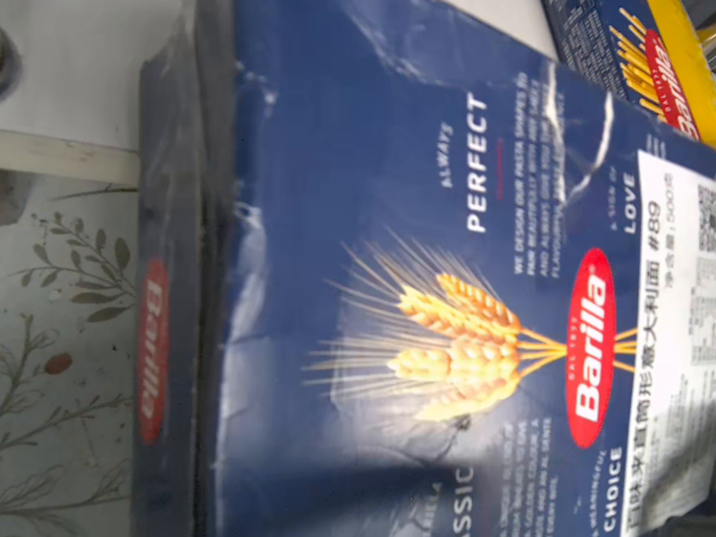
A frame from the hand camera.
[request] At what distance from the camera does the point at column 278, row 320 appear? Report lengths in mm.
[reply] 85mm
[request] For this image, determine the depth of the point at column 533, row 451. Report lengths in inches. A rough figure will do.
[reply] 4in
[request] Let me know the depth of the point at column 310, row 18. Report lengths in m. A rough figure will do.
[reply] 0.10m
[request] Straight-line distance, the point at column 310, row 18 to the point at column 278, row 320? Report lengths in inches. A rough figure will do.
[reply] 2in
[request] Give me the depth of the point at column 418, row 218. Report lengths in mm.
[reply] 101mm
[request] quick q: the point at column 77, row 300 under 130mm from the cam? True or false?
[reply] false
